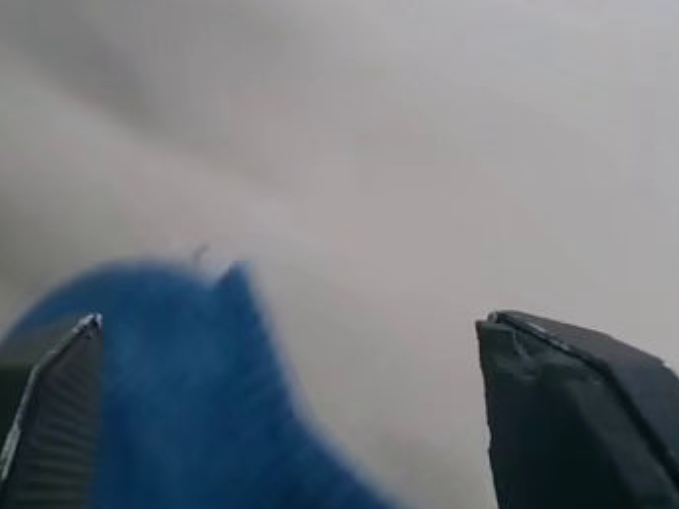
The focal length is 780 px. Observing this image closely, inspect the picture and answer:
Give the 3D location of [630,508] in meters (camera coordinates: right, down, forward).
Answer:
(0.023, 0.021, 0.067)

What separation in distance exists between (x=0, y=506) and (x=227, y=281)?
3.97 inches

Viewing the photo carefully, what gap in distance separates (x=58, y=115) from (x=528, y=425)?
0.14 metres

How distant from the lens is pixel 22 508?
0.206 feet

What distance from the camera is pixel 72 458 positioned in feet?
0.26

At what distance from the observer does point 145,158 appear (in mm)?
179

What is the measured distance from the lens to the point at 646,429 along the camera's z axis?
0.07 metres

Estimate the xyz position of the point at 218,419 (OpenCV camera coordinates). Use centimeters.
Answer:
(-2.1, 2.8, 13.2)

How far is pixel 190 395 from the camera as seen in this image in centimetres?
13.3

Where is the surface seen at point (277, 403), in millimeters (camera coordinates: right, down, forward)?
(-11, 27, 139)

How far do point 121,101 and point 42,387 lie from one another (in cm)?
13.0

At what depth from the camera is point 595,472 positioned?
0.07 m

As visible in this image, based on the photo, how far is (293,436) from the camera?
0.14m

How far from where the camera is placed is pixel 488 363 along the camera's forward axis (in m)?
0.10

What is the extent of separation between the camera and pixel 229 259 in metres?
0.17
